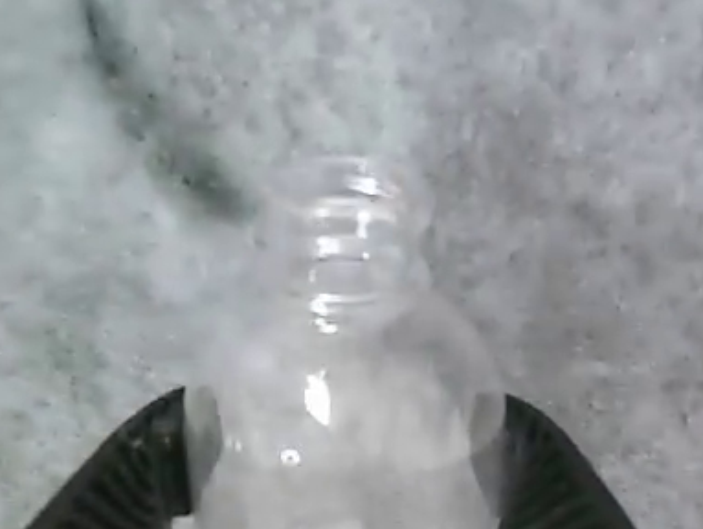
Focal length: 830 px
How far does pixel (202, 373) sit from pixel (636, 281) (inches)? No need to be exact. Reply in plain English.
=> The actual distance between pixel (636, 281) and pixel (202, 373) is close to 3 inches.
Tell me the distance from the camera to pixel (636, 281). Answer in inches. No need to be exact. Reply in plain English.
=> The distance from the camera to pixel (636, 281) is 6 inches.
how far away is pixel (437, 61) from the camera in this shot
Answer in inches. No need to be exact. Reply in plain English.
=> Pixel (437, 61) has a depth from the camera of 5 inches.
Find the depth of pixel (202, 373). Answer in inches. No need to be exact. Reply in plain English.
=> The distance from the camera to pixel (202, 373) is 6 inches.
